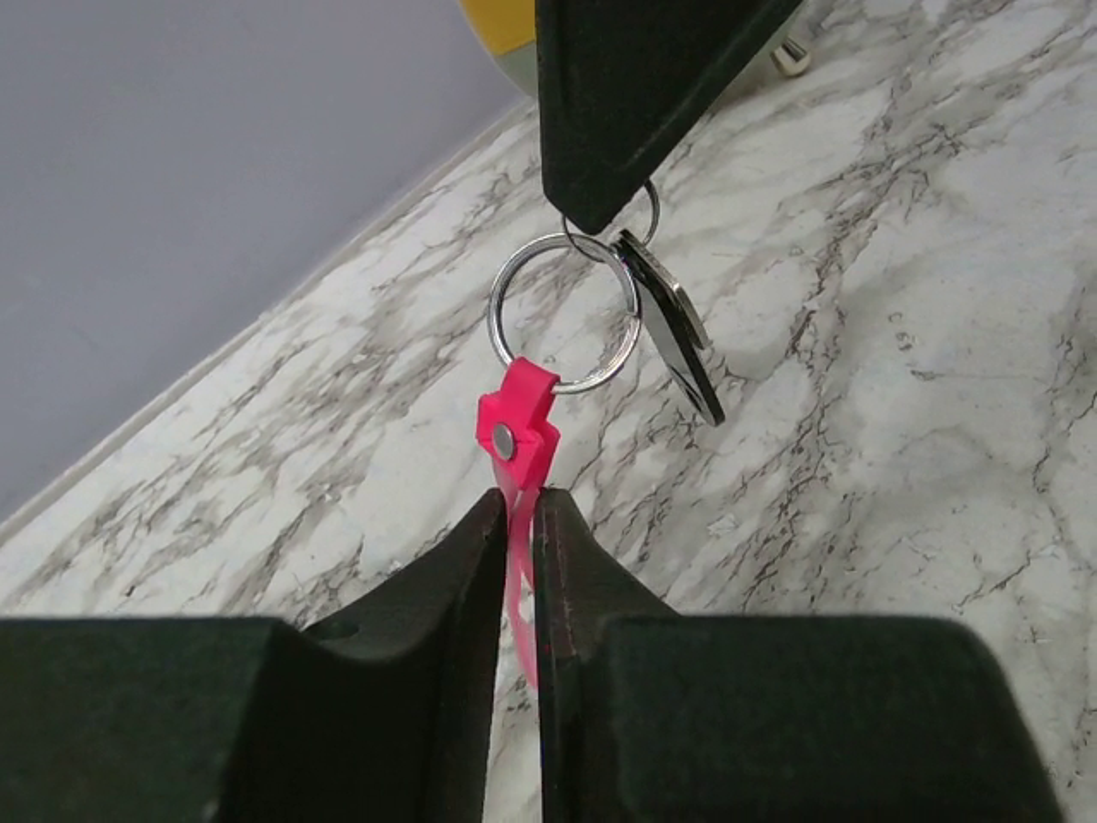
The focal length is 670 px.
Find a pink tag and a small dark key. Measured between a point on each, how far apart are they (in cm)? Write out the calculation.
Pink tag: pixel (516, 432), depth ~ 13.9 cm
Small dark key: pixel (672, 321), depth ~ 13.7 cm
Difference in the image plane ~ 3.9 cm
Depth difference = 13.9 - 13.7 = 0.2 cm
Distance = sqrt(difference in the image plane**2 + depth difference**2) = sqrt(3.9**2 + 0.2**2) = 3.9 cm
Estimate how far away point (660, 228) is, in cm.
40.0
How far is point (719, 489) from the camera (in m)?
0.262
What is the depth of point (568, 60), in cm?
10.6
